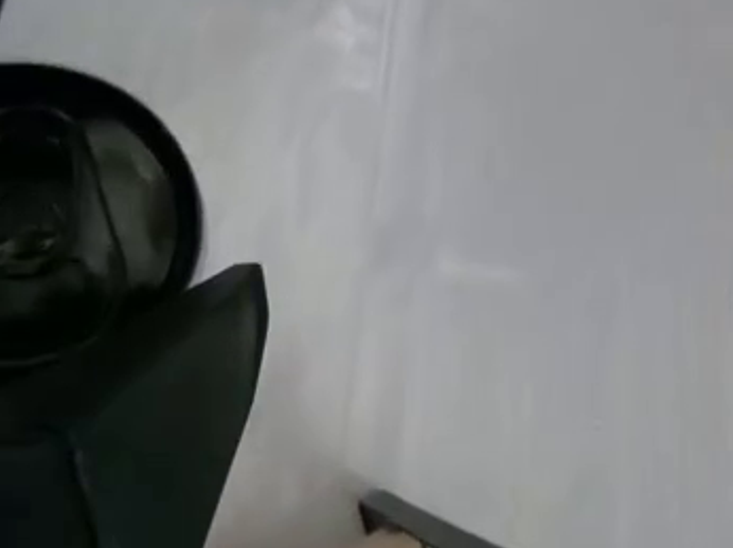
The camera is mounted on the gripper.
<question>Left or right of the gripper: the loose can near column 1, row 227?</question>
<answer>left</answer>
